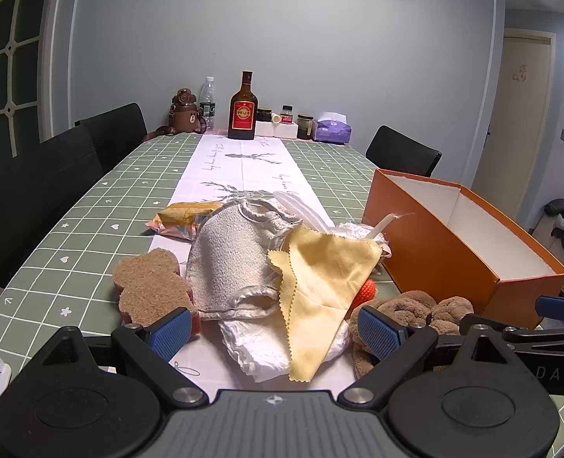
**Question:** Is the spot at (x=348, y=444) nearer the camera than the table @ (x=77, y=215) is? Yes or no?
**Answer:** Yes.

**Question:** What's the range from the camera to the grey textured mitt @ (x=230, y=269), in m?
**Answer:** Roughly 0.272 m.

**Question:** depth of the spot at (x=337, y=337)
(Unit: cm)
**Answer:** Roughly 26.8 cm.

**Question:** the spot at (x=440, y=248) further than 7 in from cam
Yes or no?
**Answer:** Yes.

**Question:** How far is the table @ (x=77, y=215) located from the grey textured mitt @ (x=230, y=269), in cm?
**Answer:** Roughly 35.8 cm.

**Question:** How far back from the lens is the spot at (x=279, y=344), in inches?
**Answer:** Roughly 9.2 in.

